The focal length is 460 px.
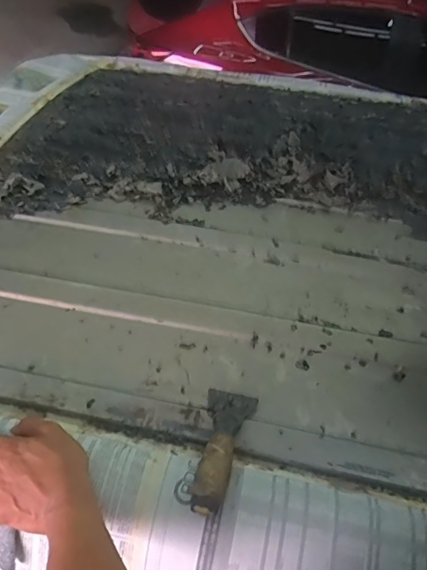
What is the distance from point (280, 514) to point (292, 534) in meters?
0.022

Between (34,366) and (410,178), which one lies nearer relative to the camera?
(34,366)

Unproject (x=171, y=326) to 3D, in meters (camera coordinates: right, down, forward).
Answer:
(-0.057, 0.057, 0.622)

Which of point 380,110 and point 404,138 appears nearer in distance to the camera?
point 404,138

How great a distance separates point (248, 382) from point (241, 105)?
764mm

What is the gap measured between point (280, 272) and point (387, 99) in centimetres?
78.1

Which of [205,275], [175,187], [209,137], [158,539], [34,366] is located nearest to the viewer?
[158,539]

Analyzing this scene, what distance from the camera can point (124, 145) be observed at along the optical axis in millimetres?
919

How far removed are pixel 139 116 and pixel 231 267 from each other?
50.2 centimetres

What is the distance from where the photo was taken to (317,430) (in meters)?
0.542

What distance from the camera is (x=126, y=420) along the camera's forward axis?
54.1 centimetres

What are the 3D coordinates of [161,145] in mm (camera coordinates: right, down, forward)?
(-105, -282, 924)

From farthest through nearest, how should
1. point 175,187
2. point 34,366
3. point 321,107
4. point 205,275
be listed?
point 321,107
point 175,187
point 205,275
point 34,366

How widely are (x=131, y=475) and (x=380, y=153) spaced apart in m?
0.814

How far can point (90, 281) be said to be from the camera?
0.669 metres

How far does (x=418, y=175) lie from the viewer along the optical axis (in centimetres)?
88.9

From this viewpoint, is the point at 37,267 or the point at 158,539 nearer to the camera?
the point at 158,539

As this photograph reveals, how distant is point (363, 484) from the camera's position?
0.515 meters

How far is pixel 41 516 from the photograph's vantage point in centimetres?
45.6

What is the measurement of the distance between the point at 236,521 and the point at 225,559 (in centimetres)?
3.9

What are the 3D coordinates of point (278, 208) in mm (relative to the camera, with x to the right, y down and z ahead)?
(115, -135, 807)

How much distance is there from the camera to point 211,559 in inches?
18.57

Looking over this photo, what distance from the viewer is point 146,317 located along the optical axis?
0.628m
